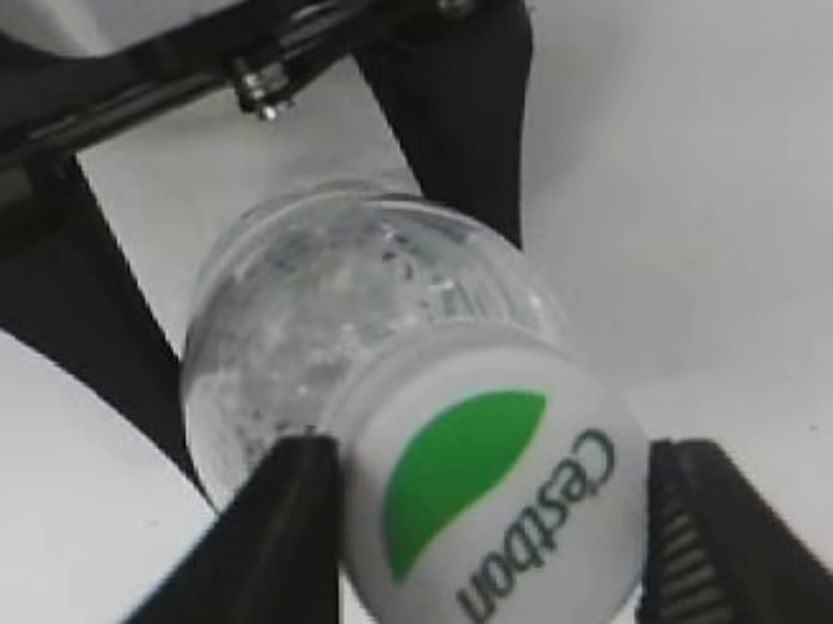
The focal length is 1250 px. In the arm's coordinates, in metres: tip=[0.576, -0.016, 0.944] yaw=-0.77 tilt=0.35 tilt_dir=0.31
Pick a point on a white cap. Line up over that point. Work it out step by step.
White cap: pixel (492, 531)
Spot straight below the gripper: (498, 537)
Gap right in the image ≈ -0.003 m
Gap up in the image ≈ 0.004 m
Image right, in the arm's axes = (cos(yaw), sin(yaw)) = (cos(-0.77), sin(-0.77)) = (0.718, -0.696)
Image up, in the arm's axes = (-sin(yaw), cos(yaw)) = (0.696, 0.718)
Move = gap right · image right + gap up · image up = -0.003 · (0.718, -0.696) + 0.004 · (0.696, 0.718) = (0.001, 0.005) m
Target = tip + move = (0.576, -0.016) + (0.001, 0.005) = (0.577, -0.011) m
Distance to move = √(0.001² + 0.005²) = 0.005 m
Lined up already (within 0.02 m)? 0.005 < 0.02, so yes
